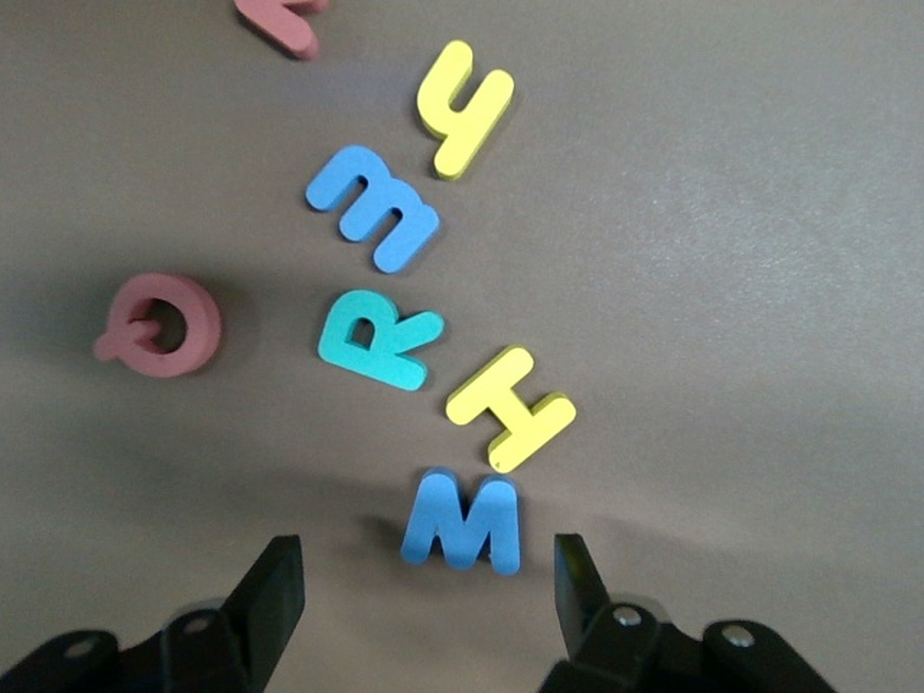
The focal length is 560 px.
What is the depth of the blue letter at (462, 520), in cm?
17.8
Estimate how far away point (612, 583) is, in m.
0.186
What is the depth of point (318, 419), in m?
0.181
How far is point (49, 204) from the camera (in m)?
0.175
